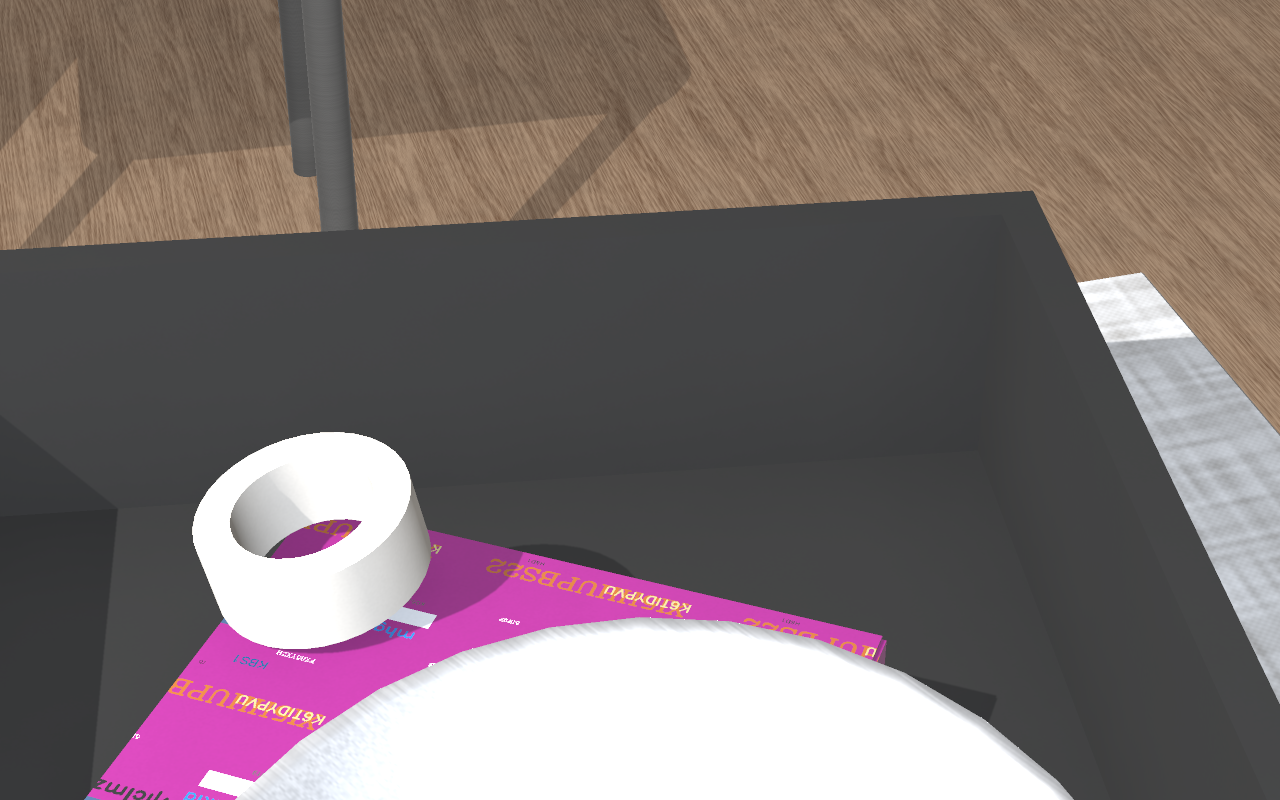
The distance between the camera and the spot at pixel 438,516 comes out to 0.617 m.
Measured from the camera, the spot at pixel 176,686 is 0.517 m away.
Seen from the camera, the spot at pixel 43,133 lies at a depth of 2.274 m.
